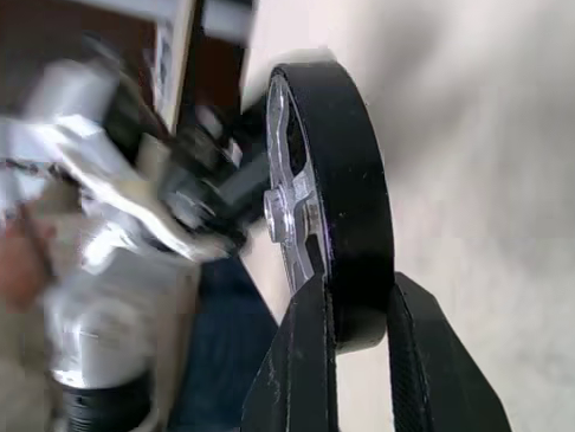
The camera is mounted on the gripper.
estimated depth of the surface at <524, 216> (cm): 16.3
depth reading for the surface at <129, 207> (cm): 21.4
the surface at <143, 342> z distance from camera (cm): 28.6
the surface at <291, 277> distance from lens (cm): 14.1
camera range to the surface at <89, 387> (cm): 27.5
